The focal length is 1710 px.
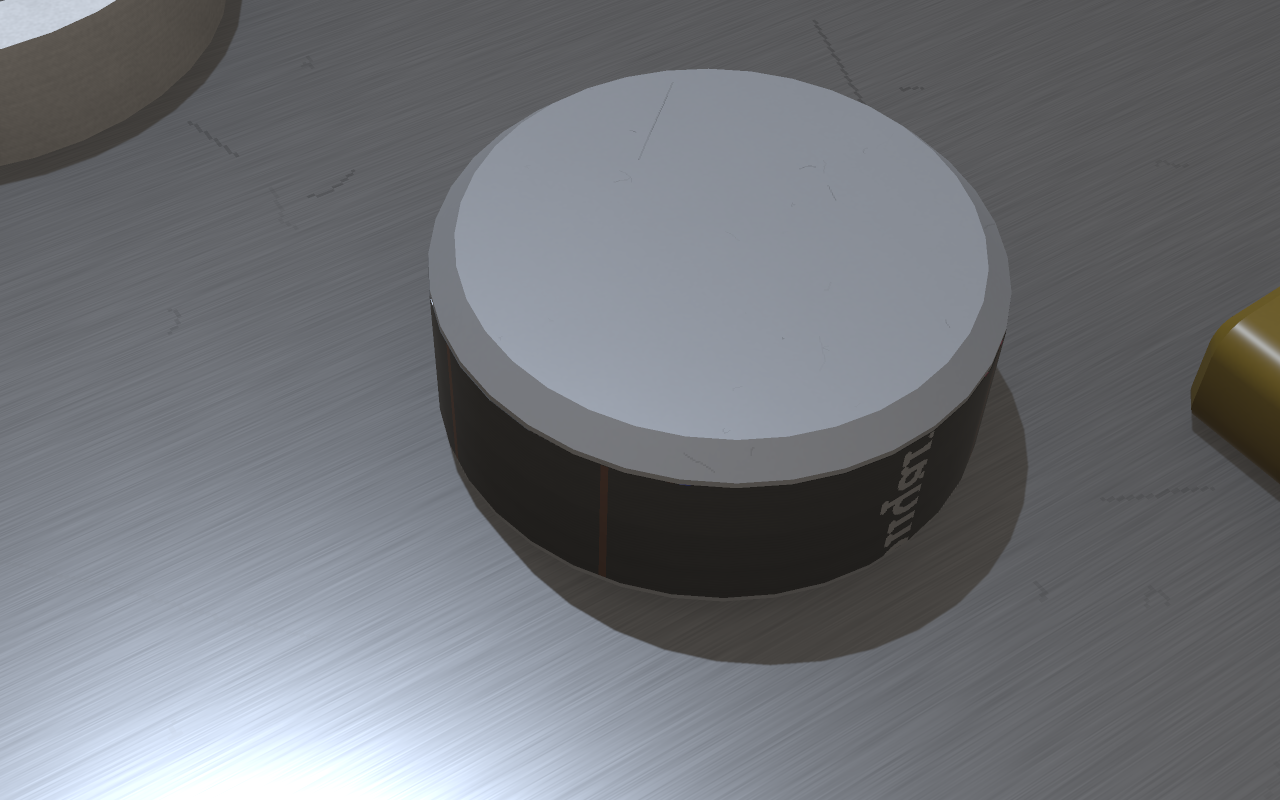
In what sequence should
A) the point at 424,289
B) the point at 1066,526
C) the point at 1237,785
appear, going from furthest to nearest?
1. the point at 424,289
2. the point at 1066,526
3. the point at 1237,785

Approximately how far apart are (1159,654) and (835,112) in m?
0.095

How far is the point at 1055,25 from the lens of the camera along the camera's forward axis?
0.340 metres

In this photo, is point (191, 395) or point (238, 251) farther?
point (238, 251)

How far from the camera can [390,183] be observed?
0.304 m

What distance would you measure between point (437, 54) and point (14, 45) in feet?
0.256

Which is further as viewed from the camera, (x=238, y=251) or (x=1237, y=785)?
(x=238, y=251)

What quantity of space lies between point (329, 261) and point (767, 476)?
10.3 centimetres

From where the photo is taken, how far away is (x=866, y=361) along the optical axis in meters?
0.231

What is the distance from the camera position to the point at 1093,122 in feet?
1.052

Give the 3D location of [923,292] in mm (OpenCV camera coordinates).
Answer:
(40, -15, 240)

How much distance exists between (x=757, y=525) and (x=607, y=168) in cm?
6.1

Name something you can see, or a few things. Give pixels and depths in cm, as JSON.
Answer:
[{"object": "can", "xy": [714, 331], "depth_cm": 23.4}]

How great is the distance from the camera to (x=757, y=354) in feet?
0.759

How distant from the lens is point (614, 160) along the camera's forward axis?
0.842ft

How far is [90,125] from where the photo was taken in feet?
1.012

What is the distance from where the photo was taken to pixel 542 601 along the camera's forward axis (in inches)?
9.69

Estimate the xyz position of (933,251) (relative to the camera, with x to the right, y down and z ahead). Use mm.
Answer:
(42, -21, 246)
